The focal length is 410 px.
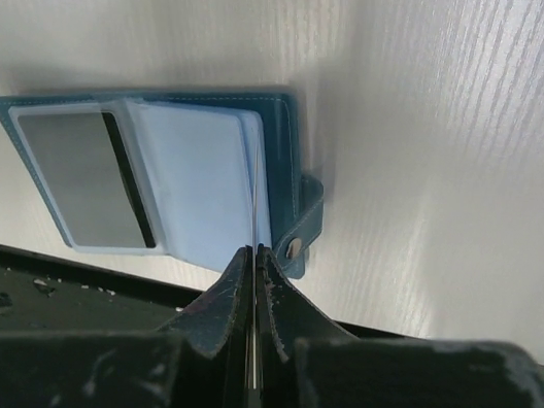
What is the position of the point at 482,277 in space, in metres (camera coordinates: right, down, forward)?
(0.102, 0.036, 0.196)

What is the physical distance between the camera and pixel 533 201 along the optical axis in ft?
0.549

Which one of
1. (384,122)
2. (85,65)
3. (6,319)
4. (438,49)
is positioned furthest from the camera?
(6,319)

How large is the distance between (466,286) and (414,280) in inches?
0.96

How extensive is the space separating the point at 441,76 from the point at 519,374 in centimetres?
13.9

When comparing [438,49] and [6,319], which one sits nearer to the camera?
[438,49]

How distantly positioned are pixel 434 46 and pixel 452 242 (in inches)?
3.58

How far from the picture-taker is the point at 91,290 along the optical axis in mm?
296

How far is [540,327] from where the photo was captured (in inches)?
8.03

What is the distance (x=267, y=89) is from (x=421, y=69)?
62 mm

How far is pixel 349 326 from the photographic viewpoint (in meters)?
0.243

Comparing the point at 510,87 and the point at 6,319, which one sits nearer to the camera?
the point at 510,87

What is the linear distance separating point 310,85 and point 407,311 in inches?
5.34

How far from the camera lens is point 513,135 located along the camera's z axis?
0.507ft

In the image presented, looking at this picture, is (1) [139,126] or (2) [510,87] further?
(1) [139,126]

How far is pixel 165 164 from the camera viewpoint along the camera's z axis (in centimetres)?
19.8

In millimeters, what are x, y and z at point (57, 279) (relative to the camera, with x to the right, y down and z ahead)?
(-163, 57, 302)

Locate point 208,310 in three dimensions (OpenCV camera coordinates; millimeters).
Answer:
(-14, 23, 87)

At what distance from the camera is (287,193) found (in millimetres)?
174

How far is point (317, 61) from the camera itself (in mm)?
158

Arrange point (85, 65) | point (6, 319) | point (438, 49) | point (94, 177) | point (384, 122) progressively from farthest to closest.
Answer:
point (6, 319)
point (94, 177)
point (85, 65)
point (384, 122)
point (438, 49)

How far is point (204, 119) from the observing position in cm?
17.1

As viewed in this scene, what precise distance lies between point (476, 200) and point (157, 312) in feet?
0.719
